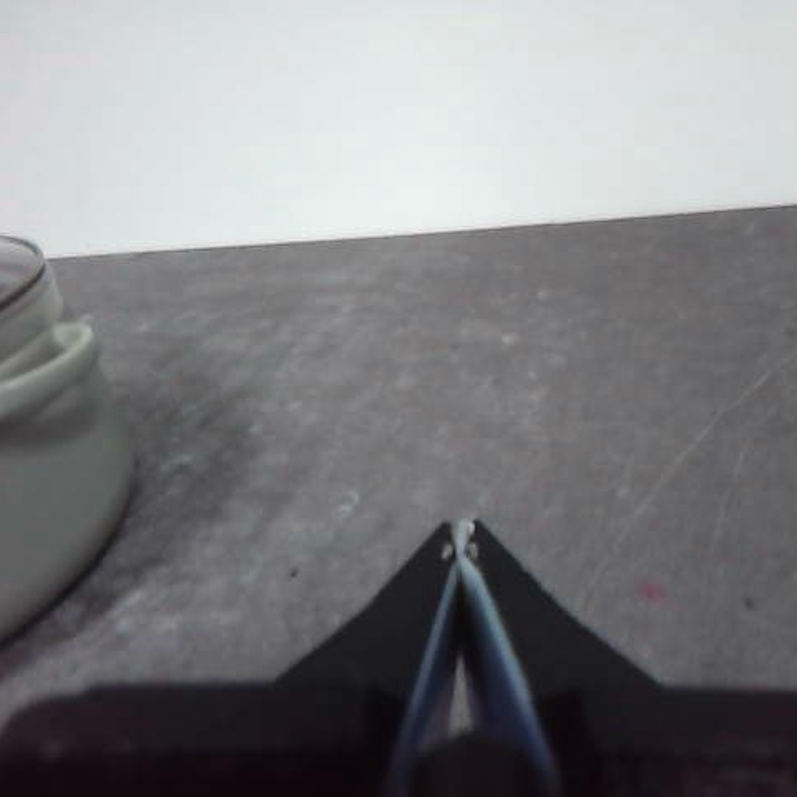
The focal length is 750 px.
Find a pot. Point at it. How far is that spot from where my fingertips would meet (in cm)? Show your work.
Where the fingertips would meet: pixel (460, 540), depth ≈ 13.4 cm
Pot: pixel (2, 465), depth ≈ 29.3 cm
Forward = object depth - fingertip depth = 29.3 - 13.4 = 15.9 cm
Right of the fingertips ≈ -17.8 cm
Down from the fingertips ≈ 0.1 cm
Total distance = sqrt(forward^2 + right^2 + down^2) = sqrt(15.9^2 + (-17.8)^2 + 0.1^2) = 23.9 cm
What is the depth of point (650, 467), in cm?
38.2
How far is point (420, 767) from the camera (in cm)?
8.7
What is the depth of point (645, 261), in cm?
63.6
